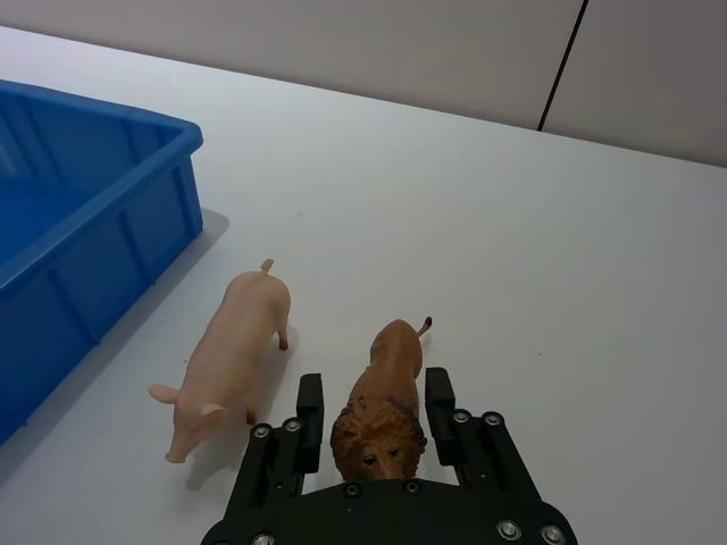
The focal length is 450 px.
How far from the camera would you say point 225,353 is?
18.5 cm

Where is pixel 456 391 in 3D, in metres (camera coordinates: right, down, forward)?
(0.049, 0.062, 0.235)

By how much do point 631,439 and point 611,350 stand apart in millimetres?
57

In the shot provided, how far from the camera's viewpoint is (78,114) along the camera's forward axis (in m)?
0.276

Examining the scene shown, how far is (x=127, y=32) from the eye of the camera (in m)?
0.515

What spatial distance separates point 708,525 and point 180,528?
0.226m

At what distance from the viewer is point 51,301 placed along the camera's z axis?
0.642 feet

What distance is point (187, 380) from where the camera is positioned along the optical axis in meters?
0.178

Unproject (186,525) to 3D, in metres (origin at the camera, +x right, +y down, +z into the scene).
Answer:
(-0.071, 0.103, 0.180)

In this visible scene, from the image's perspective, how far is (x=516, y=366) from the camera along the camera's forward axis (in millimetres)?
249

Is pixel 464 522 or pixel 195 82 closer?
pixel 464 522

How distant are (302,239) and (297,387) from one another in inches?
4.65

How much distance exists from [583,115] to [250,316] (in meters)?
0.393

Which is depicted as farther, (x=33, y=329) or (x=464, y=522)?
(x=33, y=329)

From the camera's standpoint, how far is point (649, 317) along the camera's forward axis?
0.923 feet

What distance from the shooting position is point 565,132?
447 mm

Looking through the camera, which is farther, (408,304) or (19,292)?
(408,304)

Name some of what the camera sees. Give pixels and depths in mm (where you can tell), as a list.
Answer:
- pale pink pig (227, 357): 184 mm
- reddish-brown lion (385, 396)
